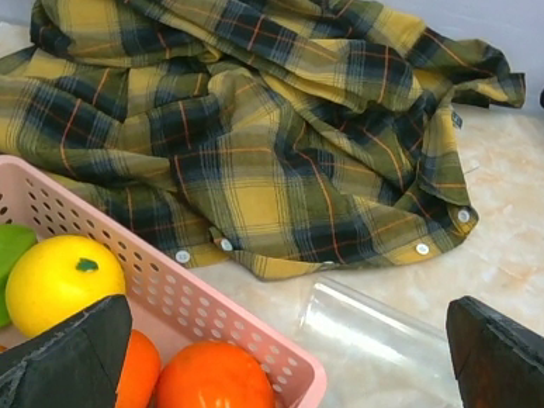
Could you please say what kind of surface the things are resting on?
They are resting on a pale, cream-coloured surface with a marble-like pattern.
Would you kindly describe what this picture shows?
A crumpled plaid shirt with buttons lies behind a pink basket of round yellow and orange fruit-like items, with a clear transparent object nearby and two dark gripper fingers at the lower edges.
Is the point at (196, 89) more remote from the camera than the pink basket at (193, 287)? (yes/no)
yes
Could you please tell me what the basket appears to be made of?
Perforated plastic
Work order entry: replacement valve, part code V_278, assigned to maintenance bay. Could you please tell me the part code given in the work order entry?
The part code given is V_278.
How far apart are the food at (212, 400) and the pink basket at (193, 287) in real space, point to point in mm?
77 mm
